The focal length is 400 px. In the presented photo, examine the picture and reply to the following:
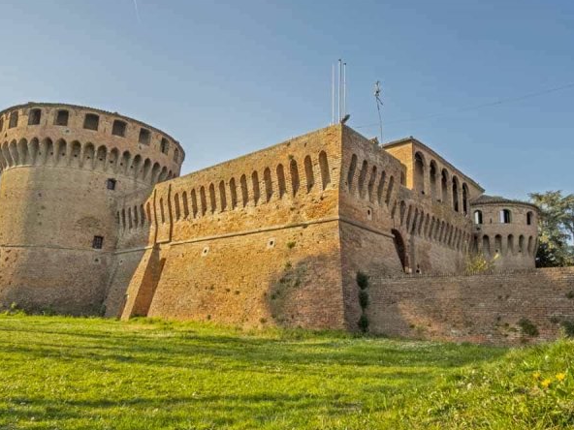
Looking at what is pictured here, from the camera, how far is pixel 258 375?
794cm

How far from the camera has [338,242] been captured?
17.3 metres

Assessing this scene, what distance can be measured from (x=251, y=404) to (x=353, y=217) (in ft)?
44.7

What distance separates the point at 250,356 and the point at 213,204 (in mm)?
14189

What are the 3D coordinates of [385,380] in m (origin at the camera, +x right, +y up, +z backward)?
(1.84, -3.09, -7.37)

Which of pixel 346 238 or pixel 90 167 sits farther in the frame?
pixel 90 167

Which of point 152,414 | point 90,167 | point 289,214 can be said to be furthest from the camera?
point 90,167

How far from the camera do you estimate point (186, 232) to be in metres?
24.9

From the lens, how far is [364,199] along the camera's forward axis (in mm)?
19547

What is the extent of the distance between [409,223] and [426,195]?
365 centimetres

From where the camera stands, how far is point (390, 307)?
1654cm

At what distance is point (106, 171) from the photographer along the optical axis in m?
30.7

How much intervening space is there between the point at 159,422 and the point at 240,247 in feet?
53.6

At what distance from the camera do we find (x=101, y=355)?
33.2 ft

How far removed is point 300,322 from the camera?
16.7 m

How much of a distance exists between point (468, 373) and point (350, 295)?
10736mm

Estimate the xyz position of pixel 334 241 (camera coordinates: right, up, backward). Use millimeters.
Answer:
(2098, -1174, -17473)

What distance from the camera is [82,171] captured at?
98.5 ft

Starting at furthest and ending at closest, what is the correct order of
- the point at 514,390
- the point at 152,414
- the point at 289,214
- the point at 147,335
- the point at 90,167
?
the point at 90,167, the point at 289,214, the point at 147,335, the point at 152,414, the point at 514,390

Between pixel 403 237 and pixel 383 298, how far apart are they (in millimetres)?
6968

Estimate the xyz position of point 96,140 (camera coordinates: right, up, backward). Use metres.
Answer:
(-14.03, 5.44, -30.06)

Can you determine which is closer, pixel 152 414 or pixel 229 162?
pixel 152 414

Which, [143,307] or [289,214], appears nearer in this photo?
[289,214]
